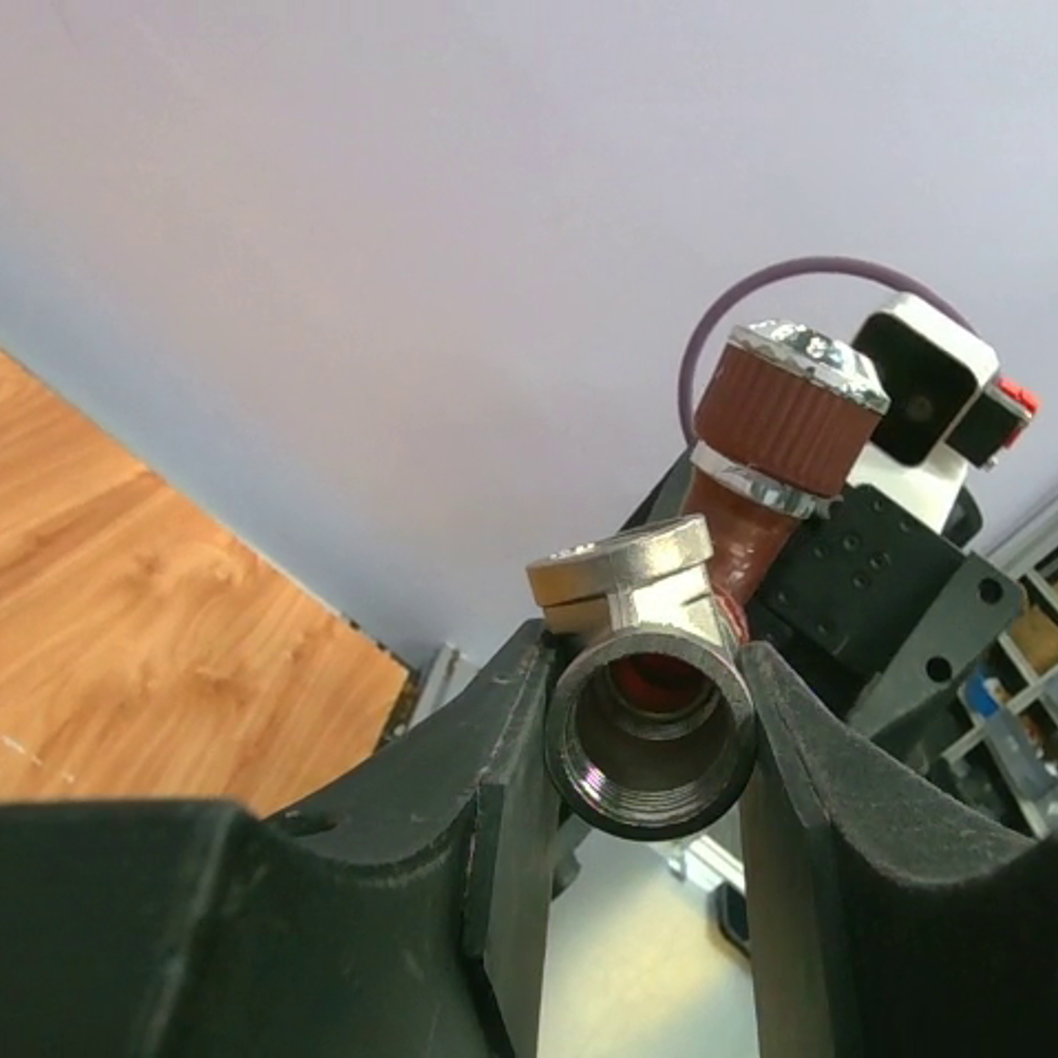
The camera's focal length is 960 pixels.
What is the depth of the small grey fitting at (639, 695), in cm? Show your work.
True size ≈ 4.1 cm
Opposite edges: (603, 540), (673, 836)
Apparent size = √((673 - 603)² + (836 - 540)²) = 304 px
Depth = focal length · true size / apparent size = 960 · 4.1 / 304 = 12.9 cm
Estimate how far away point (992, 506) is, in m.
0.839
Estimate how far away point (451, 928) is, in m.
0.064
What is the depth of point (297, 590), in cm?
77.1
